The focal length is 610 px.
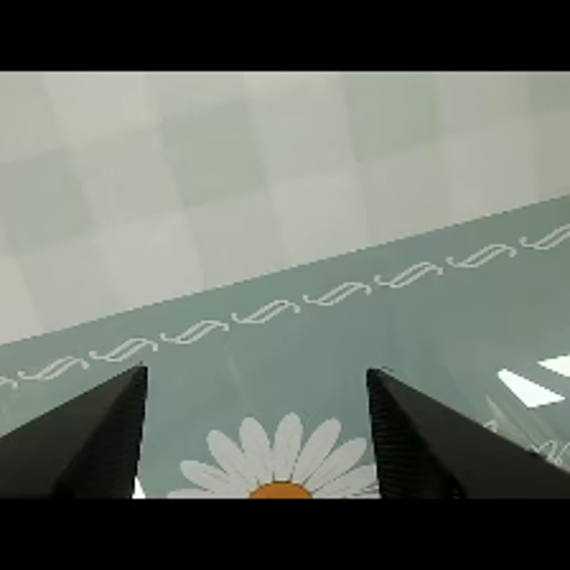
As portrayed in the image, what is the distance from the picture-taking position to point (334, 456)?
1.054 ft

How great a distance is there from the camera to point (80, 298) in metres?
0.285

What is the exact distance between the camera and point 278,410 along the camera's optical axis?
1.018ft

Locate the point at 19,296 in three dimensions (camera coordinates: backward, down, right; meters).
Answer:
(-0.282, 0.001, -0.114)

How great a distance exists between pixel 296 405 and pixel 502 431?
0.112 metres

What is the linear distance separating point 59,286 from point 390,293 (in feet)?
0.510

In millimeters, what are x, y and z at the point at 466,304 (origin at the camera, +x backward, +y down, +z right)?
(-298, 5, 98)

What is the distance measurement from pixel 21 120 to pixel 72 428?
206 mm

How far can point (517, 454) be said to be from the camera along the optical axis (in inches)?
3.28

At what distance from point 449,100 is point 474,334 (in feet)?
0.373

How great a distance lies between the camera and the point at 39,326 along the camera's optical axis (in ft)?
0.944

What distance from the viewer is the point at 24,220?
27.1 cm

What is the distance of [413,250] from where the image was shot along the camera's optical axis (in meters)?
0.288

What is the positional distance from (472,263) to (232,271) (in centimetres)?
11.4

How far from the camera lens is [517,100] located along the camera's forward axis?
0.270 m

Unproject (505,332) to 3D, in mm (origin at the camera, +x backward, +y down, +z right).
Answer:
(-305, 19, 119)

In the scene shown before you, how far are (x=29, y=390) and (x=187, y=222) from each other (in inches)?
4.52

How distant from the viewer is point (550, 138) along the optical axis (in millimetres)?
276
